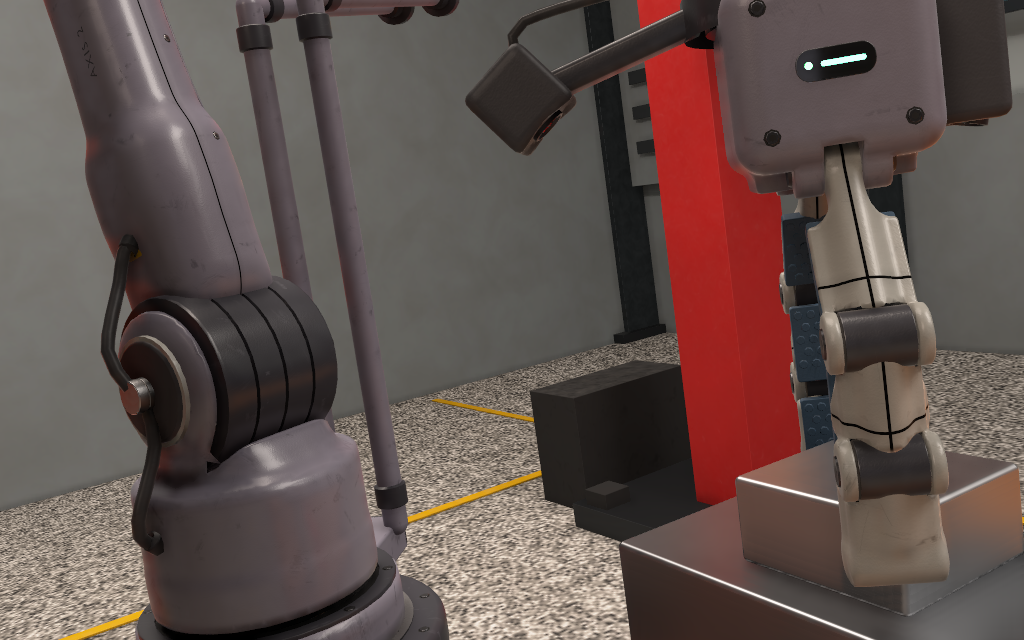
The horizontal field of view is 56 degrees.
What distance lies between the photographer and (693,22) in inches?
10.37

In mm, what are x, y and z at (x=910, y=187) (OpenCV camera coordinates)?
(1991, -662, 4770)

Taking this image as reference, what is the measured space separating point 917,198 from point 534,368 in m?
2.354

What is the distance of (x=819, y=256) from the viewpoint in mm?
239

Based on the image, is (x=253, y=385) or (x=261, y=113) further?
(x=261, y=113)

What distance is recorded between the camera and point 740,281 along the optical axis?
2.667 meters

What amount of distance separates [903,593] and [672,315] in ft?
20.286

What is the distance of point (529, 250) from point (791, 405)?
10.631 feet

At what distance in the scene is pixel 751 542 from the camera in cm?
29.5

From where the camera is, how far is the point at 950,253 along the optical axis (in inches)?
183.66

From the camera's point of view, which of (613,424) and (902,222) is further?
(902,222)

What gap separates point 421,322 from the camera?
548.1cm

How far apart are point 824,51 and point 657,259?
620.9 cm

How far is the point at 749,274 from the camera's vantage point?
2.686 metres

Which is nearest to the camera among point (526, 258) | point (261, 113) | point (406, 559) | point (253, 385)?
point (253, 385)

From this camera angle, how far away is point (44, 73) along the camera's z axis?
4335 mm

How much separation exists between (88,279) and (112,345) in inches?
174.54

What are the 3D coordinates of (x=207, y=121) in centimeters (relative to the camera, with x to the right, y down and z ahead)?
(-14.5, -9.4, 45.4)

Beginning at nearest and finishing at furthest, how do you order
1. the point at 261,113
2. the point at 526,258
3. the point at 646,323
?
the point at 261,113 → the point at 526,258 → the point at 646,323

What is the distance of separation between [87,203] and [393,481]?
4.270 metres

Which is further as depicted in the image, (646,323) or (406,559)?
(646,323)

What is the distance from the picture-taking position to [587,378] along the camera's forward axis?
3.409 metres

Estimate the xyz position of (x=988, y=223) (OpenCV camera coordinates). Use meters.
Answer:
(2.236, -0.453, 4.481)
